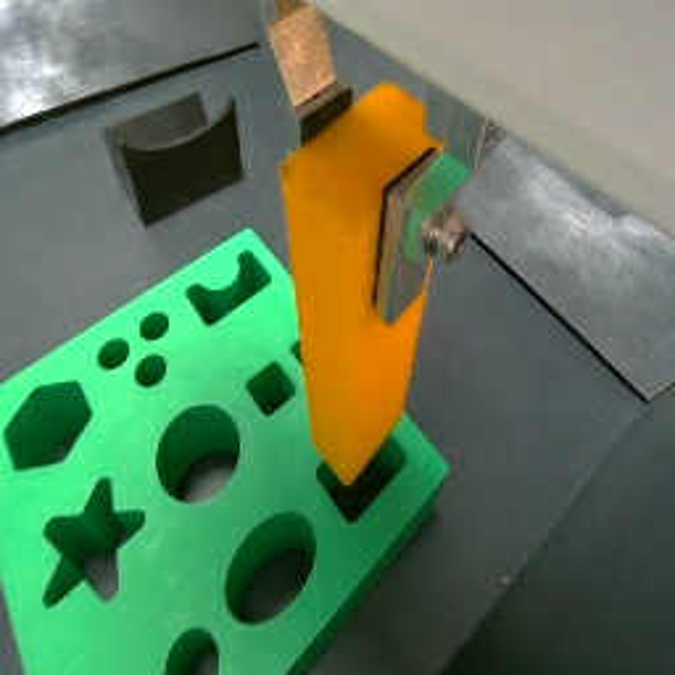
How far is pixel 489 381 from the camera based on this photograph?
1.173ft

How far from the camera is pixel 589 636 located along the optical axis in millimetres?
182

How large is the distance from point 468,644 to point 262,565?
137mm

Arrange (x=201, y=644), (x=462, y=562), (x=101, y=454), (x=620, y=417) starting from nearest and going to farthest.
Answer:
(x=201, y=644)
(x=101, y=454)
(x=462, y=562)
(x=620, y=417)

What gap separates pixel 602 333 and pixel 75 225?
531 millimetres

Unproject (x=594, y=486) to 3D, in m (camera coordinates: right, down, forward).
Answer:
(0.194, 0.081, 0.300)

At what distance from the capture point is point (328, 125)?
0.130m

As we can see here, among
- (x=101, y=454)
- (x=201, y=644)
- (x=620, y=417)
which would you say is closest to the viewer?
(x=201, y=644)

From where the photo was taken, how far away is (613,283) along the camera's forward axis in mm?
371

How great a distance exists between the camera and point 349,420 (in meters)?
0.185

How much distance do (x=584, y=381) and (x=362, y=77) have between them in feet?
1.277

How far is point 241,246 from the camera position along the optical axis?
1.166 feet

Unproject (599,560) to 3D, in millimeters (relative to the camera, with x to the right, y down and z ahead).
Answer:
(147, 90, 223)

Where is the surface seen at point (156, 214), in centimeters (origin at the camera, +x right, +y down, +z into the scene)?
(-18.5, -10.1, 44.0)

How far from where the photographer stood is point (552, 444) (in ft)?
1.080

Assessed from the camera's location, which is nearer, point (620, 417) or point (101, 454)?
point (101, 454)

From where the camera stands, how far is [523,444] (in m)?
0.328

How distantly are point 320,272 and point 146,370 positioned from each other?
0.700 feet

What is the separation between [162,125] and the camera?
490 millimetres

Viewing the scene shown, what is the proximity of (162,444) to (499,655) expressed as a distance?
0.723 ft

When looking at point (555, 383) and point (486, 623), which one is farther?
point (555, 383)

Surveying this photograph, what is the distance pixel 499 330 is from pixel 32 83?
23.65 inches

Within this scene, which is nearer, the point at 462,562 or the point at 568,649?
the point at 568,649
